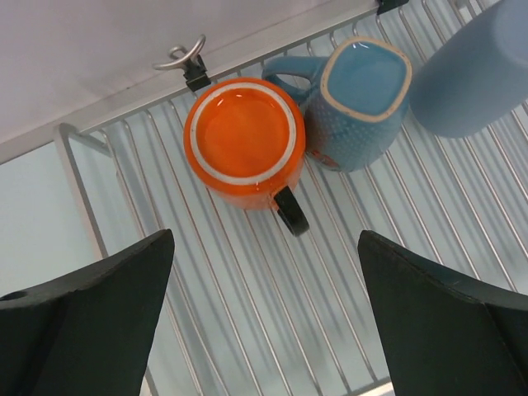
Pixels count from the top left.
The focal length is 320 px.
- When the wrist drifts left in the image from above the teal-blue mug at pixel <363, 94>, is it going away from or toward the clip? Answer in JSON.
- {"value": "toward"}
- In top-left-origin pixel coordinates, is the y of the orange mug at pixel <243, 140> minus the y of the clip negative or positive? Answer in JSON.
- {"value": "positive"}
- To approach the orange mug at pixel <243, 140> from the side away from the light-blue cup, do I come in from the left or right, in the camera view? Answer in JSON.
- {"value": "left"}
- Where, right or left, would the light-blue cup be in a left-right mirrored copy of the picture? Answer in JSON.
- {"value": "left"}
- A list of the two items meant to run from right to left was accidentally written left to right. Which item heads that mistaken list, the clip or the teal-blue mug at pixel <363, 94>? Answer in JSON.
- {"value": "the clip"}
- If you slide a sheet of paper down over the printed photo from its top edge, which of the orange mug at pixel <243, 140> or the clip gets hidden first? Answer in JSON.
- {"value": "the clip"}
